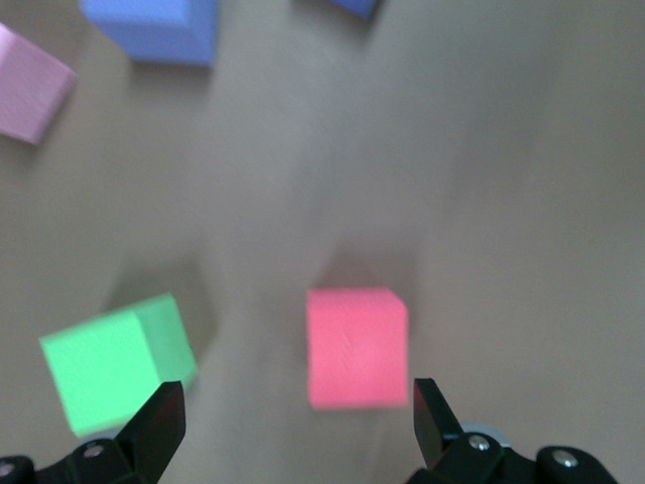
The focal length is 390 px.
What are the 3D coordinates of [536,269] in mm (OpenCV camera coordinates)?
(162, 20, 297)

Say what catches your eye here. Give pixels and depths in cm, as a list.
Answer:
- red block (357, 347): 23.8 cm

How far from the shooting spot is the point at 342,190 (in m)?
0.291

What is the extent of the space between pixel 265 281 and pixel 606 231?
0.263 m

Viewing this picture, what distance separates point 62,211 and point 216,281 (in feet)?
0.410

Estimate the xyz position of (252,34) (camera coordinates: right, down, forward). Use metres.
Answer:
(-0.053, -0.153, 0.284)

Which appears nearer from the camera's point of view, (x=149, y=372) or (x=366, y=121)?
(x=149, y=372)

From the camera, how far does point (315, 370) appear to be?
9.38 inches

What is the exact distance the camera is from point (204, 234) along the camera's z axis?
0.953 ft

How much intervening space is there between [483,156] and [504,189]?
29mm

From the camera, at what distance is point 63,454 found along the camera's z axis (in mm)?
297

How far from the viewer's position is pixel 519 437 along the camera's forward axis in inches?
11.95

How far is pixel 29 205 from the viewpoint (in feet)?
0.940

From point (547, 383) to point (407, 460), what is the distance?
0.409 ft

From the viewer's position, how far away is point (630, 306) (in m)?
0.300

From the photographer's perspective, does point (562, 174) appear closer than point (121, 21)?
No

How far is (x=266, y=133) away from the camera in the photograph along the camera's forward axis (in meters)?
0.288
